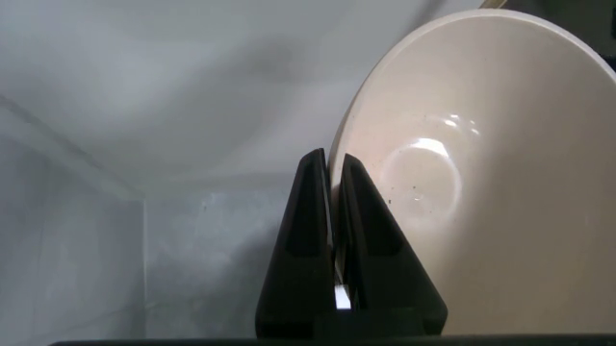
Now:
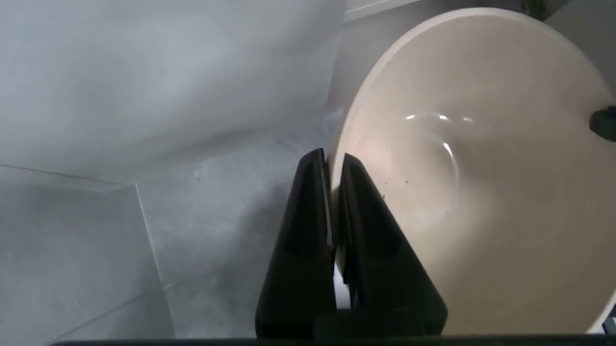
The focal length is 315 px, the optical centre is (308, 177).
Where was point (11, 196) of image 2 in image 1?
[74, 189]
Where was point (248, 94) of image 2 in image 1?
[296, 150]
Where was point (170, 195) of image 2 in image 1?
[175, 217]
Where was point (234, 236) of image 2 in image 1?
[226, 267]
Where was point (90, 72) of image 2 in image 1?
[220, 115]
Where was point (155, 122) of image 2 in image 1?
[220, 155]
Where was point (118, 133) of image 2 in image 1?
[189, 157]
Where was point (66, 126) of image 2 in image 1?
[164, 145]
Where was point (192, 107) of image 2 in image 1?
[254, 150]
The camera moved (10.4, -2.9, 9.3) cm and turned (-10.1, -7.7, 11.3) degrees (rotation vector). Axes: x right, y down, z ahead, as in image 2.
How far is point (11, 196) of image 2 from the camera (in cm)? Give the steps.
In image 1: (74, 189)
Lens distortion: small
With the camera's turn undone = (74, 189) rotated by (10.1, 7.7, -11.3) degrees = (135, 173)
Parallax in x = 135 - 11 = 124 px
Pixels from centre = 135 - 308 = -173 px
Depth = (focal length * move right - pixels from centre * move ahead) / parallax = (315 * 10.4 - (-173) * 9.3) / 124 = (3276 - (-1608.9)) / 124 = 4884.9 / 124 = 39.4 cm
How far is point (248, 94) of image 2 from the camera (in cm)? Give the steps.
In image 1: (296, 150)
Lens distortion: small
With the camera's turn undone = (296, 150) rotated by (10.1, 7.7, -11.3) degrees = (328, 91)
Parallax in x = 328 - 248 = 80 px
Pixels from centre = 328 - 308 = 20 px
Depth = (focal length * move right - pixels from centre * move ahead) / parallax = (315 * 10.4 - 20 * 9.3) / 80 = (3276 - 186) / 80 = 3090 / 80 = 38.6 cm
